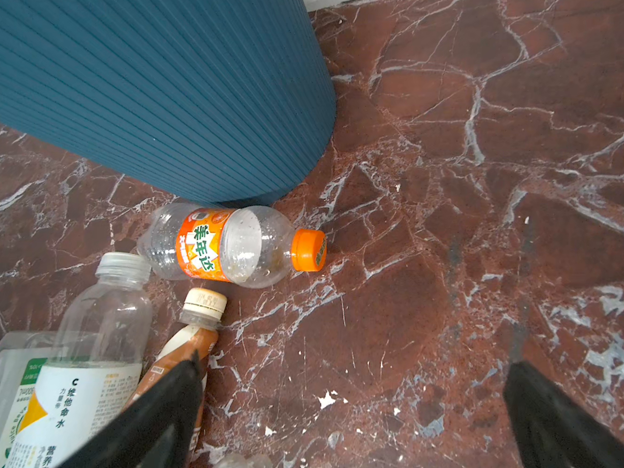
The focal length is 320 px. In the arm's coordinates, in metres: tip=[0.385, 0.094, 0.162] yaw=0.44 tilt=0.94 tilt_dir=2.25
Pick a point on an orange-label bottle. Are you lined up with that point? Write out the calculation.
Orange-label bottle: at (203, 225)
Going straight down, the gripper lands at: (411, 362)
Error right in the picture ≈ -0.146 m
Error up in the picture ≈ 0.092 m
Picture right, in the arm's axes = (cos(yaw), sin(yaw)) = (cos(0.44), sin(0.44)) = (0.905, 0.426)
Picture up, in the arm's axes = (-sin(yaw), cos(yaw)) = (-0.426, 0.905)
Move = error right × picture right + error up × picture up = -0.146 × (0.905, 0.426) + 0.092 × (-0.426, 0.905) = (-0.171, 0.021) m
Target = tip + move = (0.385, 0.094) + (-0.171, 0.021) = (0.214, 0.115) m
Length of the move = √((-0.171)² + 0.021²) = 0.172 m
Lined up (within 0.02 m)? 0.172 ≥ 0.02, so no
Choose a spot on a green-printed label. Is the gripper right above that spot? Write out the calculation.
Green-printed label: at (32, 371)
Going straight down, the gripper lands at: (411, 362)
Error right in the picture ≈ -0.288 m
Error up in the picture ≈ -0.006 m
Picture right, in the arm's axes = (cos(yaw), sin(yaw)) = (cos(0.44), sin(0.44)) = (0.905, 0.426)
Picture up, in the arm's axes = (-sin(yaw), cos(yaw)) = (-0.426, 0.905)
Move = error right × picture right + error up × picture up = -0.288 × (0.905, 0.426) + (-0.006) × (-0.426, 0.905) = (-0.258, -0.128) m
Target = tip + move = (0.385, 0.094) + (-0.258, -0.128) = (0.127, -0.034) m
Length of the move = √((-0.258)² + (-0.128)²) = 0.288 m
Lined up (within 0.02 m)? 0.288 ≥ 0.02, so no
